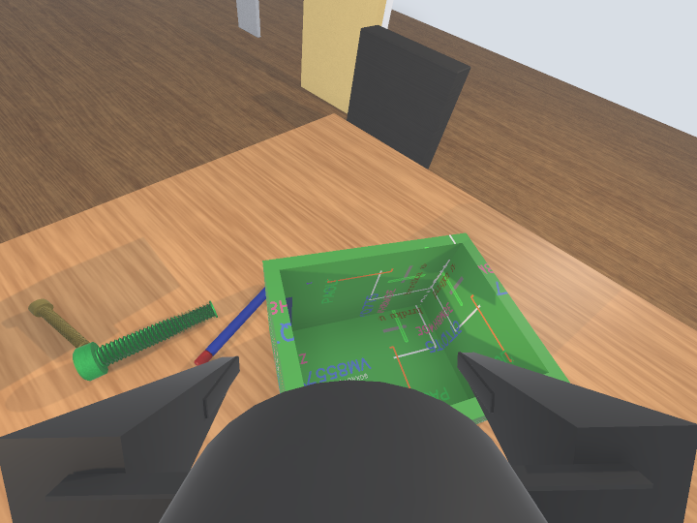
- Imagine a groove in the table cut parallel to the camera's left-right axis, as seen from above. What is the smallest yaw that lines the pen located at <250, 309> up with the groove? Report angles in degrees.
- 60°
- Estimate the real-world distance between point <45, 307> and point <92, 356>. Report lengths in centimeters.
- 7.4 cm
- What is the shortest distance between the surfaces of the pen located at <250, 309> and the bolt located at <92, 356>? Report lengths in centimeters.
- 1.1 cm
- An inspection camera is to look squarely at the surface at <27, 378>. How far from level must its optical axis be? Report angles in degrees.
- 90°
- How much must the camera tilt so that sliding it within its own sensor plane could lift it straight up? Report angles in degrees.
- 51°
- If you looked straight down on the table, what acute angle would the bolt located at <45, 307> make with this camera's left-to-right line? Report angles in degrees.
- 32°
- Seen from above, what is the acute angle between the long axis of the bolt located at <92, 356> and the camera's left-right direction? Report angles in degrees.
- 34°
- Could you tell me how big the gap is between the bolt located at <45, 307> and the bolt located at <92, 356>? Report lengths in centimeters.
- 0.5 cm
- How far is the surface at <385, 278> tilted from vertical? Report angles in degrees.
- 0°
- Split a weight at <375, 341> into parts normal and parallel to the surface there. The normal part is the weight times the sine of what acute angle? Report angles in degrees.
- 90°
